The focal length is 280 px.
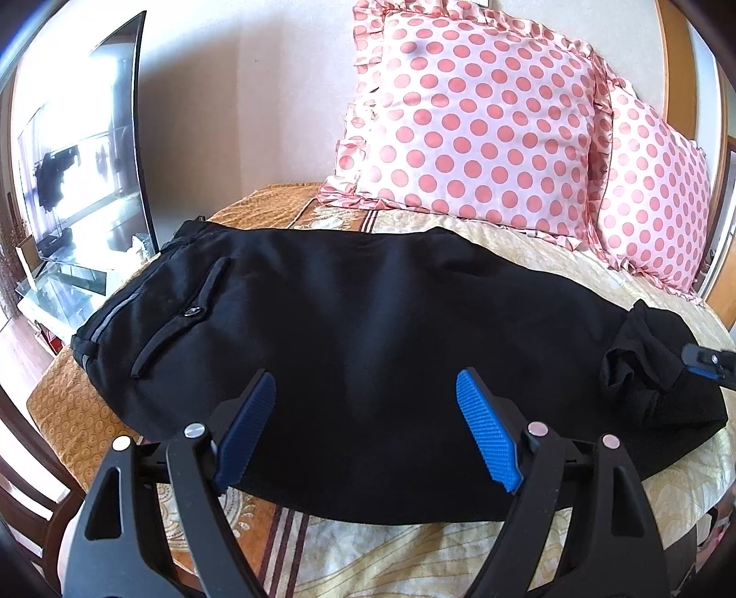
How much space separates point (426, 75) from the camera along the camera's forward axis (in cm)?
33.5

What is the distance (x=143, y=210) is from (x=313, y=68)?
49.0 centimetres

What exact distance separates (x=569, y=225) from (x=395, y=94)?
0.36 m

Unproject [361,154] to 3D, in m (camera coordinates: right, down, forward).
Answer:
(-0.010, -0.254, 0.444)

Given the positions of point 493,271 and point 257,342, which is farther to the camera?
point 493,271

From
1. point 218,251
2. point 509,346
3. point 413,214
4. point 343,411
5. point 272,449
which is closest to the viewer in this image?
point 272,449

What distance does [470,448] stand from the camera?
0.415ft

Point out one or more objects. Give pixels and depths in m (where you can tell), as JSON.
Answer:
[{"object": "bed", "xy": [415, 553]}, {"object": "black pants", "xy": [369, 350], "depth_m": 0.171}]

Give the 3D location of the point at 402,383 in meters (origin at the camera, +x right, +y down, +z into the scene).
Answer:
(0.020, 0.047, 0.156)

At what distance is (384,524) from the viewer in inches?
3.60

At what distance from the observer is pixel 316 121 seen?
493 millimetres

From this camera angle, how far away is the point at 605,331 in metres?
0.20

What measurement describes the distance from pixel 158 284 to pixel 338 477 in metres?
0.20

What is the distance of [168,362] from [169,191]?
0.74m

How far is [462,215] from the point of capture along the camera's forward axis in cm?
42.0

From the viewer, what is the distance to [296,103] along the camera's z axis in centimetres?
47.4

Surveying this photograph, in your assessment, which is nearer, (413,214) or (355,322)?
(355,322)

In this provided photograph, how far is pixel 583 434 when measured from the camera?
13.5 centimetres
